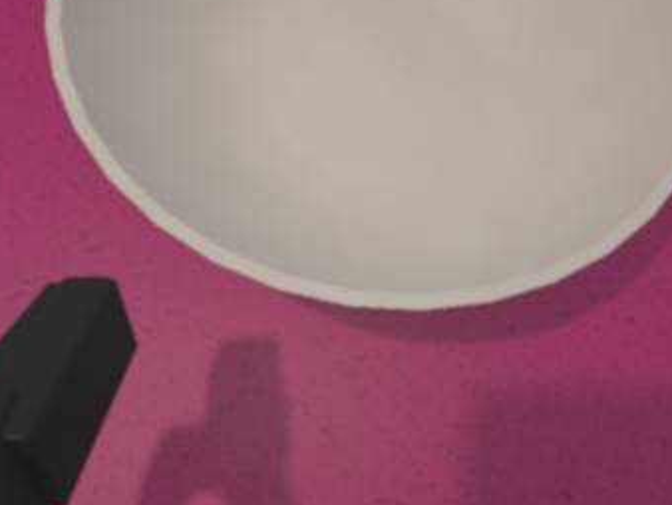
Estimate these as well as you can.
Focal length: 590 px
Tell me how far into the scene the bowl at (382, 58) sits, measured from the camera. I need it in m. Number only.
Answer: 0.181
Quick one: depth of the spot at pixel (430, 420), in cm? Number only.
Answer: 15.2
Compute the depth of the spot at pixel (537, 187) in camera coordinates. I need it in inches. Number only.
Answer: 6.1
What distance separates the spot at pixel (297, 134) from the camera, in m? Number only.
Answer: 0.172
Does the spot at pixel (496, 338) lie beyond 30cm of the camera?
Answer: No
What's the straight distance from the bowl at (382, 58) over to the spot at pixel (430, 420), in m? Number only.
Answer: 0.107
